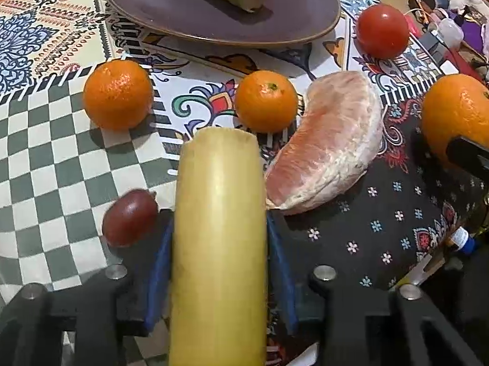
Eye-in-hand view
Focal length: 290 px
Q: Does the orange near (264, 96) measure less than 3 in in width? Return JSON.
A: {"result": true}
Q: Considering the location of the peeled pink pomelo segment near (335, 143), what displacement along the camera's left/right, up/down and forward/back would the orange near (264, 96) need to reach it? Give it in inches. Positive means left and down and forward. Return JSON.
A: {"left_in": -1.2, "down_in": 0.9, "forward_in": -0.5}
Q: Measured against the peeled pink pomelo segment, does the brown plate near (162, 1) sit left or right in the frame? Return JSON.
A: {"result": "left"}
Q: Which direction in the image, down or up, should the peeled pink pomelo segment be moved toward the brown plate near (162, 1)? Return JSON.
A: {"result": "up"}
Q: What depth direction, closer to the camera or farther from it, takes the brown plate near (162, 1) to the peeled pink pomelo segment? Return JSON.
A: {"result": "closer"}
